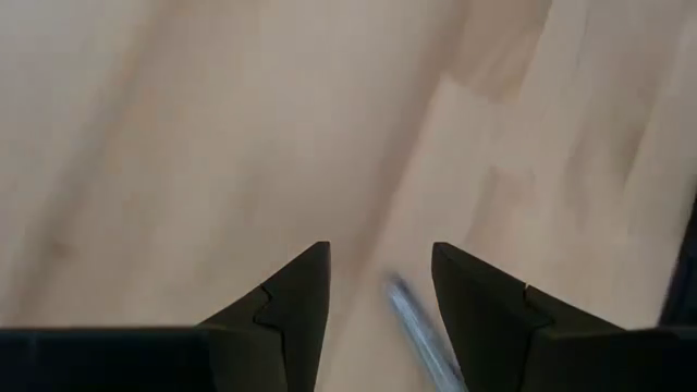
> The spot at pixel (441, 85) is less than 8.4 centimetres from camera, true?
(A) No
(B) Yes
(A)
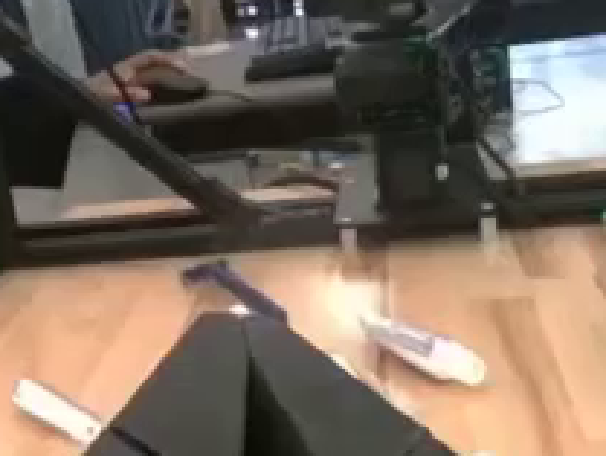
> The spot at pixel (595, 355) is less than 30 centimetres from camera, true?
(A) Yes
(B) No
(B)
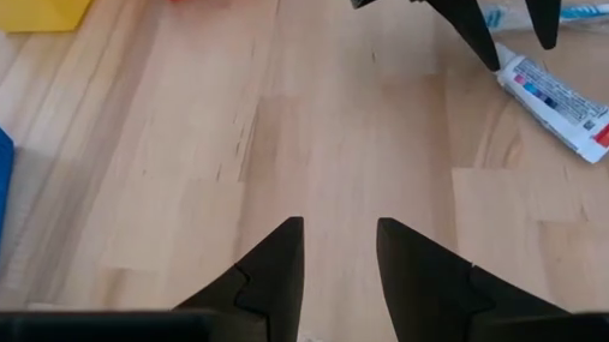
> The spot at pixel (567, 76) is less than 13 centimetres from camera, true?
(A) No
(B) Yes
(A)
